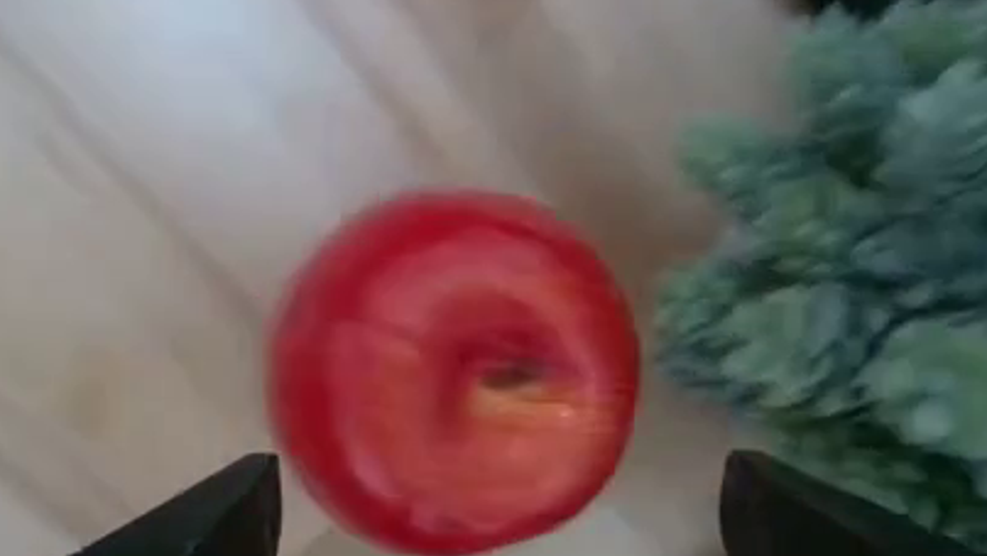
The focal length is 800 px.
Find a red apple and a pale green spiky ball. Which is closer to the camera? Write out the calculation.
Red apple: pixel (456, 373), depth ≈ 15.3 cm
Pale green spiky ball: pixel (961, 326), depth ≈ 12.2 cm
Comparison: 12.2 < 15.3
Closer to the camera: pale green spiky ball
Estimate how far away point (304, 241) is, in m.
0.205
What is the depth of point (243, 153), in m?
0.198
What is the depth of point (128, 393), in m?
0.200
